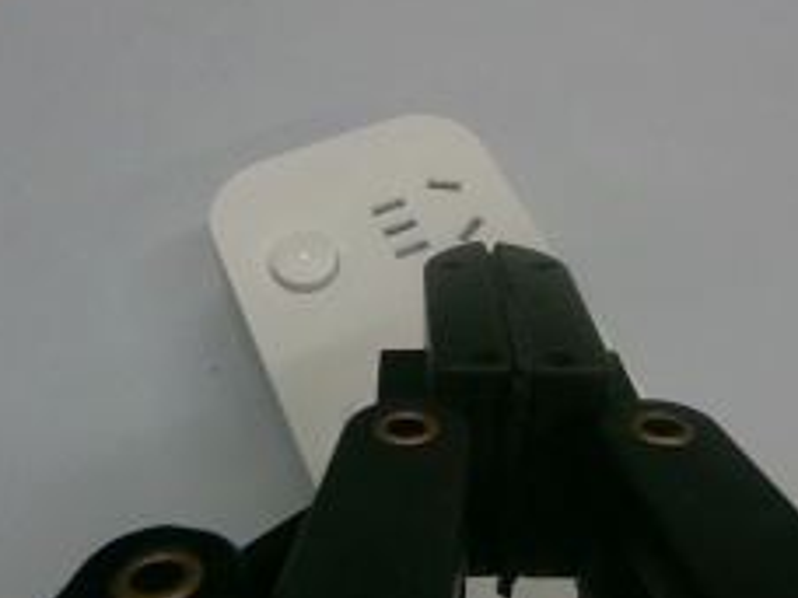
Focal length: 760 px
I'm about to grab the round button at (302, 257). How wide is it in centimetres?
=> around 1.5 cm
Give an estimate of the distance between the strip at (334, 215) and the round button at (302, 257). [centimetres]
=> around 1.5 cm
